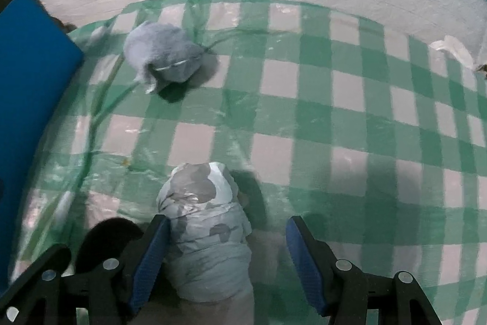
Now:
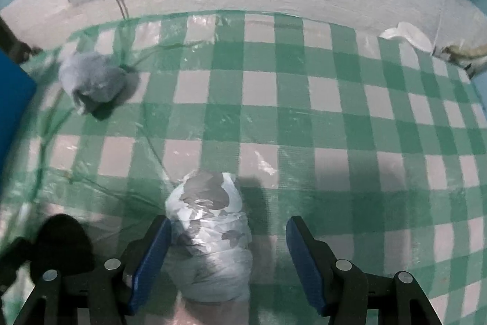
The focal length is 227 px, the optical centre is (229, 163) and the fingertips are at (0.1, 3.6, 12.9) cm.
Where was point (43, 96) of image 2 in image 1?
[95, 69]
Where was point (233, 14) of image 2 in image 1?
[316, 9]
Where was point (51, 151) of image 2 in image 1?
[105, 133]
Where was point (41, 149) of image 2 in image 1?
[91, 129]
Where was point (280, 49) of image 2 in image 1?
[364, 53]
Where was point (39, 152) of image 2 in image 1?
[88, 133]
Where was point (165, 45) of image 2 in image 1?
[246, 29]
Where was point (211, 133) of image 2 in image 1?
[303, 132]
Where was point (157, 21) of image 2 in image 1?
[235, 3]
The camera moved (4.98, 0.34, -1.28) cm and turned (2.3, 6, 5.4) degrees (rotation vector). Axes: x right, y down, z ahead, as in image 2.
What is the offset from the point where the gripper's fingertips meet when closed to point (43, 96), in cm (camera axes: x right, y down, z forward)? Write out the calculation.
Same point in image 1: (95, 69)
Lens distortion: too large to triangulate
Depth by eye ≈ 18.6 cm
Right of the camera ≈ -21.1 cm
Down from the camera ≈ -7.5 cm
Offset = (right, down, depth) − fingertips = (-21.1, -7.5, 18.6) − (0.1, 3.6, 12.9) = (-21.2, -11.1, 5.7) cm
Between the fingers? no
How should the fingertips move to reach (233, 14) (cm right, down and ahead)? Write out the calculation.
Same point in image 1: (316, 9)
Lens distortion: too large to triangulate
Depth by eye ≈ 19.9 cm
Right of the camera ≈ 0.4 cm
Down from the camera ≈ -15.3 cm
Offset = (right, down, depth) − fingertips = (0.4, -15.3, 19.9) − (0.1, 3.6, 12.9) = (0.3, -18.9, 7.0) cm
Between the fingers? no
